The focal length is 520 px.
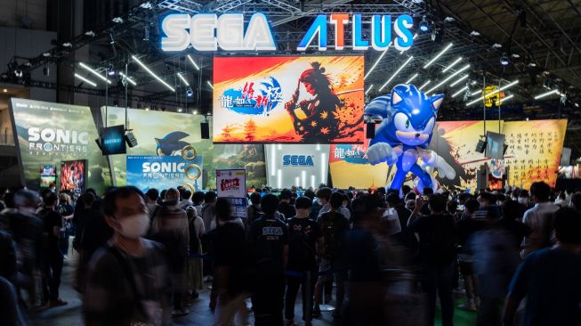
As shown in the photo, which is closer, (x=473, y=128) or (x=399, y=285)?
(x=399, y=285)

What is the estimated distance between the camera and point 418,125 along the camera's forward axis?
1524 centimetres

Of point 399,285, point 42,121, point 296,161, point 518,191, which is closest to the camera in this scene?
point 399,285

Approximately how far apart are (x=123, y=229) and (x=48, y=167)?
16.3m

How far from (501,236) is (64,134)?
18.1m

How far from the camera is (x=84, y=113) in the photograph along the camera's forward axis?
20094mm

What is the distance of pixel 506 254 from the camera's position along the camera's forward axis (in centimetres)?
428

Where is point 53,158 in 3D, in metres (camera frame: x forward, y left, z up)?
(18.73, 8.46, 0.14)

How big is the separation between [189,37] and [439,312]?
38.2 ft

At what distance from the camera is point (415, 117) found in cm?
1520

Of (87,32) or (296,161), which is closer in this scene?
(87,32)

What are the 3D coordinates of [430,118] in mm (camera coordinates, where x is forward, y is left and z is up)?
(15383, -4102, 1293)

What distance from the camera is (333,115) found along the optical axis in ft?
53.2

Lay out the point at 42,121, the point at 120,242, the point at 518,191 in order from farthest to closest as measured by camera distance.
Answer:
the point at 42,121 → the point at 518,191 → the point at 120,242

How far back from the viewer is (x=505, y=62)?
672 inches

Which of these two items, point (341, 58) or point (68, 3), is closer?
point (341, 58)

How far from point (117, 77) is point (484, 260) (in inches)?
694

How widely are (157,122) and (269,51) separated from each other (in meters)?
6.79

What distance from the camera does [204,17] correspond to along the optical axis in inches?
614

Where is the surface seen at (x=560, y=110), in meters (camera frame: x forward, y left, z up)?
(24.31, -12.51, 2.42)

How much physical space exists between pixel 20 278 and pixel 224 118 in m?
12.7

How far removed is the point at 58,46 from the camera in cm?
1884

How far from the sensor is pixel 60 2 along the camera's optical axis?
2661 centimetres
